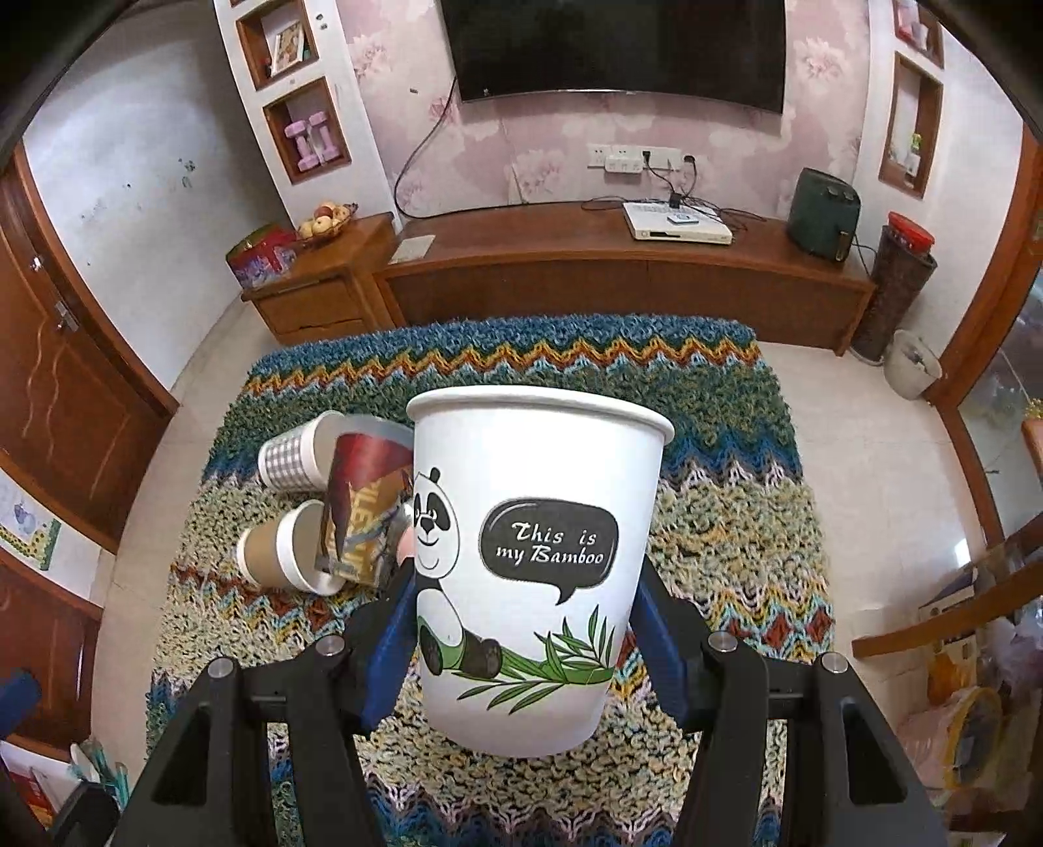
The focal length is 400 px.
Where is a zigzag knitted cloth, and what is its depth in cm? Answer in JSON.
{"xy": [736, 539], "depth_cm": 27.3}
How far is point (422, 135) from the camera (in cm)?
103.3
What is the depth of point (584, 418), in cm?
7.7
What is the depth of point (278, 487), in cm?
31.9
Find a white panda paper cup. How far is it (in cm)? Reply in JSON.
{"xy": [534, 487], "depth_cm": 7.6}
